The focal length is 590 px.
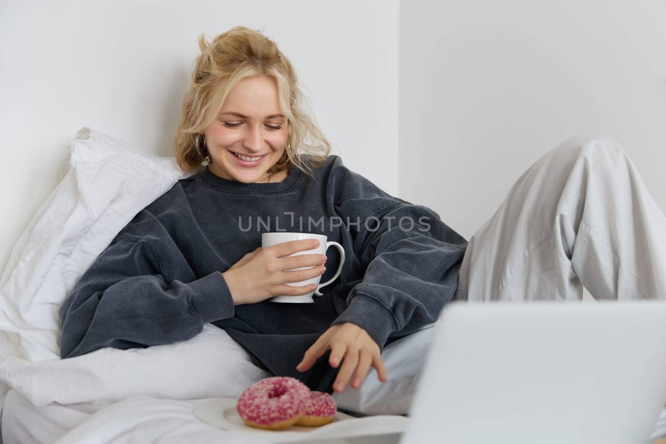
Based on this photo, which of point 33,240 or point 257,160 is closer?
point 33,240

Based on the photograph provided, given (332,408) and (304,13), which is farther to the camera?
(304,13)

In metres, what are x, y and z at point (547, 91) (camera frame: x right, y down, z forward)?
(0.59, -0.36, 1.61)

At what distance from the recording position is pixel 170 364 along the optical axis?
932 millimetres

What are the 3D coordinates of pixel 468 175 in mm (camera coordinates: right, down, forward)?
(421, -144, 1819)

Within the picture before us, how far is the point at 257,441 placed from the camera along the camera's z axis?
2.10ft

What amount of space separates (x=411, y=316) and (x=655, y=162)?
0.86 m

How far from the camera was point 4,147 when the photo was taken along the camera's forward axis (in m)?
1.08

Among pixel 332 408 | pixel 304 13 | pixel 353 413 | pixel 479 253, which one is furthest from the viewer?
pixel 304 13

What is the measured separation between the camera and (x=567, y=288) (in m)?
1.00

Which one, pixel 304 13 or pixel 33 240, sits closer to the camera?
pixel 33 240

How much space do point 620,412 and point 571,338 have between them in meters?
0.15

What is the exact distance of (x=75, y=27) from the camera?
1.19 meters

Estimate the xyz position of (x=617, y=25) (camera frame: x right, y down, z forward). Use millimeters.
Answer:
(718, -497, 1485)

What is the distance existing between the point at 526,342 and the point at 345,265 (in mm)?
672

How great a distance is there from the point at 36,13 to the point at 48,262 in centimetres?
49

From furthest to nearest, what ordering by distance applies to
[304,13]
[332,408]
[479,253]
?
[304,13]
[479,253]
[332,408]

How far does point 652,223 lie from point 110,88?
1.08 metres

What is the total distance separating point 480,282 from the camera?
43.5 inches

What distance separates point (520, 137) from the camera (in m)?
1.68

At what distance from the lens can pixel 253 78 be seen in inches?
48.7

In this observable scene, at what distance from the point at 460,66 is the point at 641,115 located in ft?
1.87

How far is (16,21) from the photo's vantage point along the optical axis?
1087mm
